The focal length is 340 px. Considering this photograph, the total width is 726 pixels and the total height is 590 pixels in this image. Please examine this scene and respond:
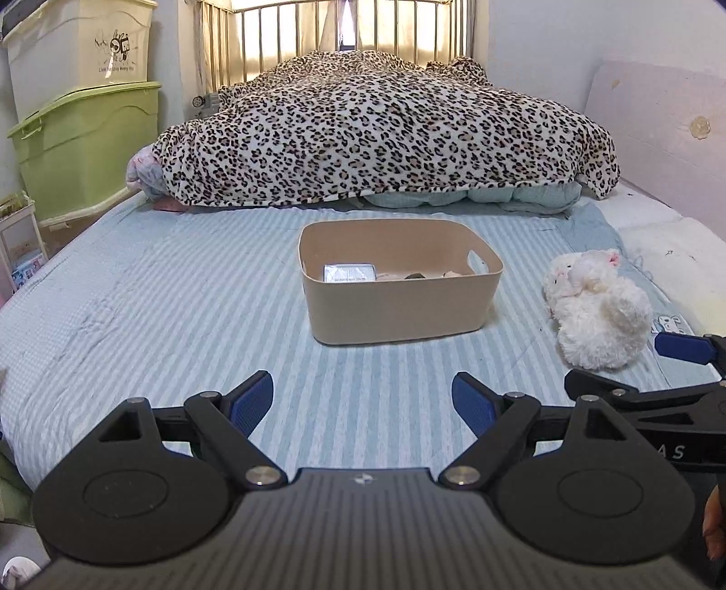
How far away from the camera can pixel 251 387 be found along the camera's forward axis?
12.2 cm

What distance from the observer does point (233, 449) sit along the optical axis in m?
0.07

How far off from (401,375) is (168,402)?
32.4 cm

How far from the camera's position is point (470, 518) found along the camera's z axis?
4.8 centimetres

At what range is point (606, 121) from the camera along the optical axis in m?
1.12

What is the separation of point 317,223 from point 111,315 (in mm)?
447

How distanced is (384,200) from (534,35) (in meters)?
1.22

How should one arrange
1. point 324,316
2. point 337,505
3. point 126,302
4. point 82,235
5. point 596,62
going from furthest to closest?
point 596,62
point 82,235
point 126,302
point 324,316
point 337,505

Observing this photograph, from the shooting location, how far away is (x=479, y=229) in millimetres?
839

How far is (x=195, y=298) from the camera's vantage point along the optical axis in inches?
22.71

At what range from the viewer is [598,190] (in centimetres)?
86.6

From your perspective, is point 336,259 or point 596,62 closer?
point 336,259

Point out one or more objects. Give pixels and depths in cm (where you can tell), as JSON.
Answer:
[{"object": "silver packet", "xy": [350, 273], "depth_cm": 44.1}, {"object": "beige plastic bin", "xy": [399, 309], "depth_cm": 46.1}, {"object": "white plush toy", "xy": [599, 311], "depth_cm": 42.9}, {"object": "leopard-print blanket", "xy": [381, 132], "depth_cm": 81.8}, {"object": "pink headboard panel", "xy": [658, 132]}]

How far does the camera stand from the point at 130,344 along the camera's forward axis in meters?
0.47

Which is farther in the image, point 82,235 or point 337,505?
point 82,235

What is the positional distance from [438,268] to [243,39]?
2111mm

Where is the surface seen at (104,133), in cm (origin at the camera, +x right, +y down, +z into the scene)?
(-99.3, -62.3, 89.1)

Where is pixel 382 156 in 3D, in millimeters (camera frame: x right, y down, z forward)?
(48, -373, 845)
